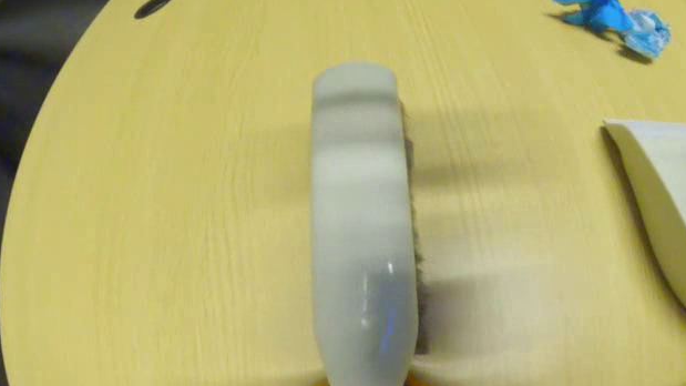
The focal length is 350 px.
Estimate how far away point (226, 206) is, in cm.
19.0
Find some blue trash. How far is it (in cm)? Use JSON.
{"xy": [611, 17], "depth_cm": 17.5}
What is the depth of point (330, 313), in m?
0.119
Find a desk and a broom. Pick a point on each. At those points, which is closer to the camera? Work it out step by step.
Desk: at (152, 209), depth ~ 19.8 cm
Broom: at (362, 230), depth ~ 12.6 cm
Comparison: 12.6 < 19.8
Answer: broom
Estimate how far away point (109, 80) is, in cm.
25.1
